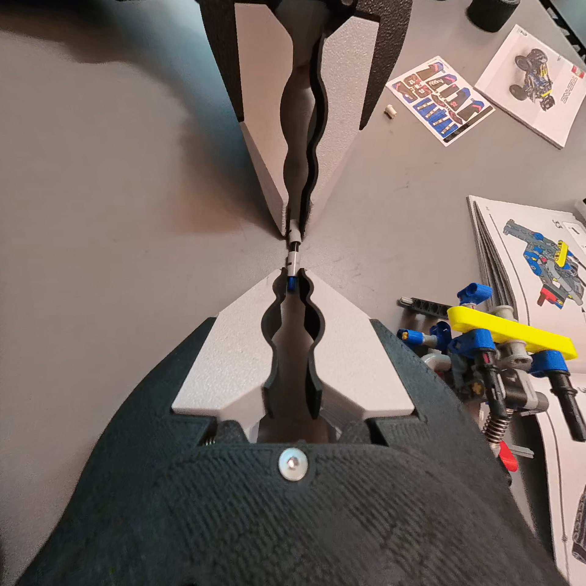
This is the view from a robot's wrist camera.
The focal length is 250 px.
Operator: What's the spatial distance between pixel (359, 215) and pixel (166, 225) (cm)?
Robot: 13.0
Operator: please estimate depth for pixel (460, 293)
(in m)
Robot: 0.134
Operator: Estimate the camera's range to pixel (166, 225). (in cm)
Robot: 15.1
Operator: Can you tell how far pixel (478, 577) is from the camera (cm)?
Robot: 3.7
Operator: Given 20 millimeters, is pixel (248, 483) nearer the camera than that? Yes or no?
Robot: No.
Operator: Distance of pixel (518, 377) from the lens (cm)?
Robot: 9.9
